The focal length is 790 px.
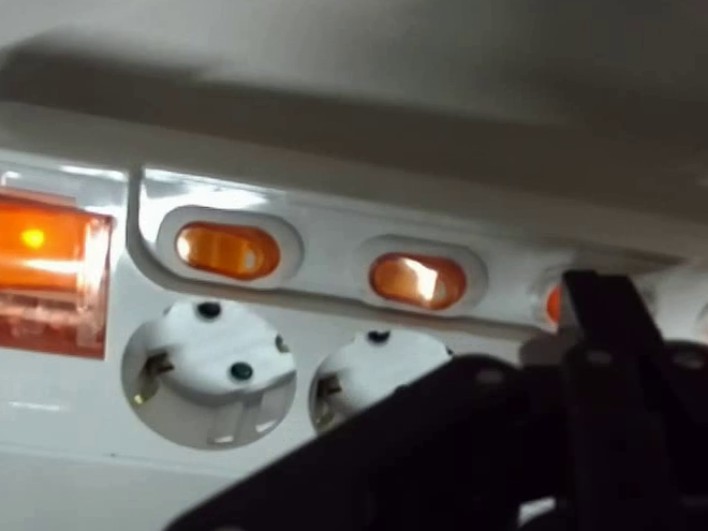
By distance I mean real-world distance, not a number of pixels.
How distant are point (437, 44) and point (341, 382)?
0.087m

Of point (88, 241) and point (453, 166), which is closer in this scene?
point (88, 241)

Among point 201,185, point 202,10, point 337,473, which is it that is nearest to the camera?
point 337,473

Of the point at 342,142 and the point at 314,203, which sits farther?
the point at 342,142

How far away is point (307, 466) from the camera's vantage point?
101 mm

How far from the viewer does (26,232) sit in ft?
0.579

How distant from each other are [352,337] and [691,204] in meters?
0.101

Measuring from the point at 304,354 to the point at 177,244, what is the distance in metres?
0.038

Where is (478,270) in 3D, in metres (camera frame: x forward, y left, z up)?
(0.177, -0.029, -0.001)

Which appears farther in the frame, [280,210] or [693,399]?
[280,210]

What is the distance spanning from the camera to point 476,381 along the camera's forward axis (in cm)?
11.7

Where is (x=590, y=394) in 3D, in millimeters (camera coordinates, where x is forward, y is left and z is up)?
(113, -35, -19)

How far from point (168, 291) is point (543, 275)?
8.4 centimetres

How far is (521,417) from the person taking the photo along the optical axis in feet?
0.390

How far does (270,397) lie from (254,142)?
0.064 m

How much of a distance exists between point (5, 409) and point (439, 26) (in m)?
0.135

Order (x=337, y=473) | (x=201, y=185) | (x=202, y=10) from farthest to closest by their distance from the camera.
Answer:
(x=202, y=10) > (x=201, y=185) > (x=337, y=473)

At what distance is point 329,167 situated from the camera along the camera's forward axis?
18.8 cm

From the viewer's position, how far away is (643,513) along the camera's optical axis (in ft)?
0.268

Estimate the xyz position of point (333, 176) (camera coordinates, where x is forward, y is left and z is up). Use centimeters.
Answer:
(18.3, 0.5, 2.1)

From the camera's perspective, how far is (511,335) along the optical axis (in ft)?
0.597

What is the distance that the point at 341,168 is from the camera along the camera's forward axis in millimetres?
188

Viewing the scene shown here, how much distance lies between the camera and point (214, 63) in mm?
197
